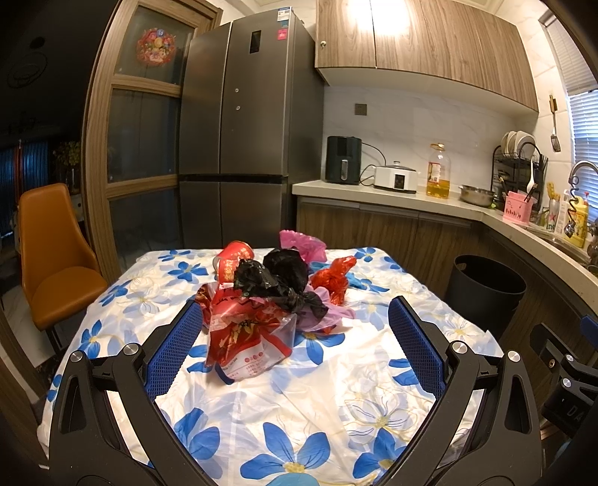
Q: Distance from camera to the spot at pixel (395, 211): does it exceed 2m? (Y/N)
A: N
Q: Distance from the spot at pixel (229, 389) to the spot at pixel (395, 211)? In m, please.
A: They're about 1.009m apart.
Q: Looking at this photo, what's the depth of the spot at pixel (478, 159)? In m, please.
A: 1.174m.
Q: What's the distance from my viewpoint to the spot at pixel (159, 200)? In m, please.
A: It's about 1.215m away.
Q: Could you work out the distance between the spot at pixel (153, 112) and the spot at pixel (478, 159)? In m, please.
A: Somewhere around 2.180m.
Q: How far is the spot at pixel (153, 112) from where the picture was taken? In m, please.
A: Somewhere near 1.007m.
Q: Work out how far the spot at pixel (229, 389) is from the camera's viewpoint. In m, please.
A: Approximately 0.221m.
Q: What's the depth of the spot at pixel (458, 97) in this frame? In m, please.
A: 1.043m, roughly.
